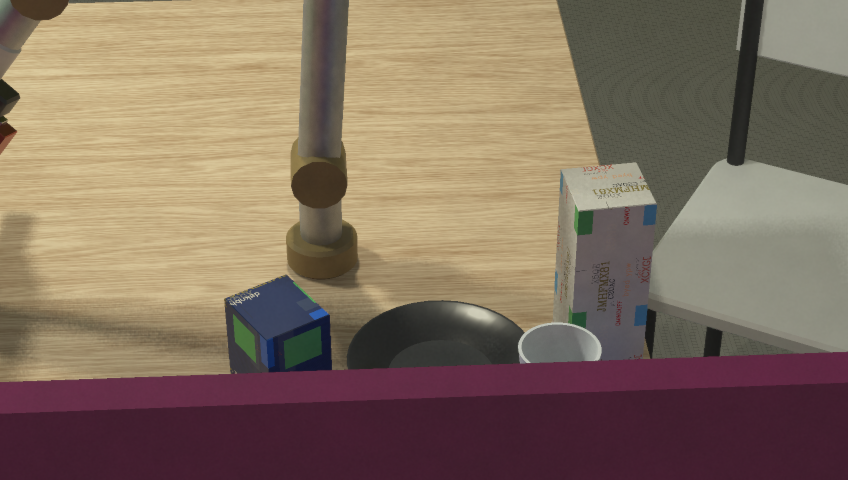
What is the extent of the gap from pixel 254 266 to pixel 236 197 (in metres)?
0.134

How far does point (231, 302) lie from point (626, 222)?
0.363 metres

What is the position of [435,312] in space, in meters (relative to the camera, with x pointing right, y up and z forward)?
(0.011, -0.072, 1.686)

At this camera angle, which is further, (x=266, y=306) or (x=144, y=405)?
(x=266, y=306)

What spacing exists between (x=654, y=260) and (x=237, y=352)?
1094 mm

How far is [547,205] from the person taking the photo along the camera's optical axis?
6.150ft

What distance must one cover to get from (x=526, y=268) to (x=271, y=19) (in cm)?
63.3

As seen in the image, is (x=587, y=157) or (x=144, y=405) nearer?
(x=144, y=405)

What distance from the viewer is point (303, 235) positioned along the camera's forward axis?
5.762ft

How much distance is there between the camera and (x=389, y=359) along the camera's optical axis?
5.401 feet

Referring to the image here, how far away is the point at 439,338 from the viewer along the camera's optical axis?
1673 millimetres

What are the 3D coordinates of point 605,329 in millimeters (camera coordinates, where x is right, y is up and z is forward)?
(171, -84, 1608)

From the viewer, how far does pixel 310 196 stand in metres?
1.706

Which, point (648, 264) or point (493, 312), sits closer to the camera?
point (648, 264)

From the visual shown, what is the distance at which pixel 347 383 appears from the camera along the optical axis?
0.702 meters

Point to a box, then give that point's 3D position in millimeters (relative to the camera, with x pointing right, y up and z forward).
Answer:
(605, 255), at (166, -14, 1558)

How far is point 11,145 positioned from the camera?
197.7 cm

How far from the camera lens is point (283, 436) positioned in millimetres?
702
